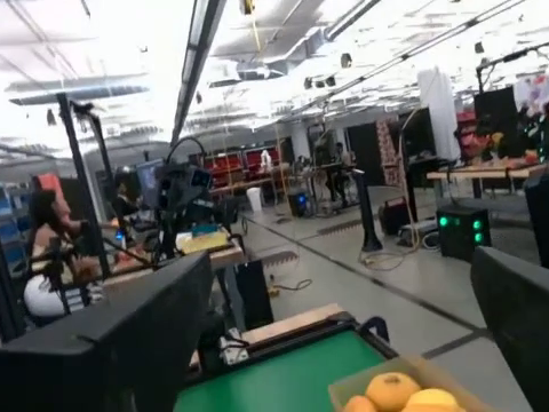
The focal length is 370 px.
Is pixel (392, 73) or pixel (132, 295) the nearer one?

pixel (132, 295)

Can you see whether pixel (207, 331) or pixel (348, 23) is farther from the camera?

pixel (348, 23)

please estimate depth for pixel (268, 253)
I need it in m. Leave out the unit.

5.07

I want to know how far pixel (251, 299) is from the camera. I need it in m. Leave out the unit.

3.01

pixel (105, 24) further than 3 metres from cam

yes

